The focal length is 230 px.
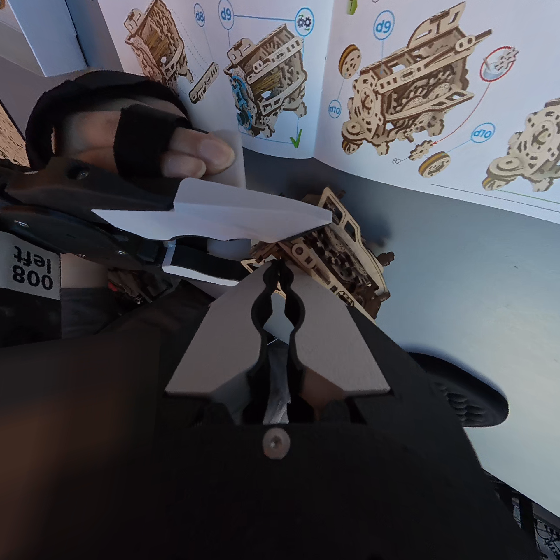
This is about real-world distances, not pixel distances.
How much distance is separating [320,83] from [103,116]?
106 millimetres

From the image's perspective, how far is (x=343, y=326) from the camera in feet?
0.280

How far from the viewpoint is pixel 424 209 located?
5.67 inches

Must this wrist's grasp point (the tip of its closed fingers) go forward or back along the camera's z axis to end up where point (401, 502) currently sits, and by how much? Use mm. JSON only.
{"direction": "back", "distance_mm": 111}

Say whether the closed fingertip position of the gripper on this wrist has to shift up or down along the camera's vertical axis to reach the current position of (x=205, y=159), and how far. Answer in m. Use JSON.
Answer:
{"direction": "up", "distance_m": 0.041}

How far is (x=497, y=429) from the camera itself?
0.284 m

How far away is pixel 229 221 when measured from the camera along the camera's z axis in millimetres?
98

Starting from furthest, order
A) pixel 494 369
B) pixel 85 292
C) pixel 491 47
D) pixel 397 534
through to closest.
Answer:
1. pixel 85 292
2. pixel 494 369
3. pixel 491 47
4. pixel 397 534

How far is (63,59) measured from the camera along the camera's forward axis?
0.551ft

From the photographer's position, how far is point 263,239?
0.349 ft

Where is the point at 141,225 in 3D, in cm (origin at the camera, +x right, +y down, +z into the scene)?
(-6.4, -2.5, 10.8)

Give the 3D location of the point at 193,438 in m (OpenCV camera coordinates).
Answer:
(-0.019, 0.034, 0.051)

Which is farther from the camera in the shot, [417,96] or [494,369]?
[494,369]

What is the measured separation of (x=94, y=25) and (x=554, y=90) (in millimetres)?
260

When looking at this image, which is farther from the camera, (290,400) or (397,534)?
(290,400)

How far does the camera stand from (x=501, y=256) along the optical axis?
0.468 ft

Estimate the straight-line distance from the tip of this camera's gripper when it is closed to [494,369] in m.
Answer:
0.228

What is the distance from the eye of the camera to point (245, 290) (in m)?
0.104

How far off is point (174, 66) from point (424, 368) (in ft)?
1.068

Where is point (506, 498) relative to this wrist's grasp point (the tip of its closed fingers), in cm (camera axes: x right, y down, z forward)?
(164.7, 159.7, 155.2)

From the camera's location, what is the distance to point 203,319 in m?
0.089

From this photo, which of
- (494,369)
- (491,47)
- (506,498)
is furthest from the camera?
(506,498)

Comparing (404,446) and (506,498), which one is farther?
(506,498)

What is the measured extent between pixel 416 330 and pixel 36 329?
281 mm

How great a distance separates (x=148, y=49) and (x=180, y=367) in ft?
0.658

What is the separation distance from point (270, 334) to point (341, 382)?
1.163ft

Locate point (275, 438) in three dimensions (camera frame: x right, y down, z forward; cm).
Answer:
(-0.1, 3.5, 5.2)
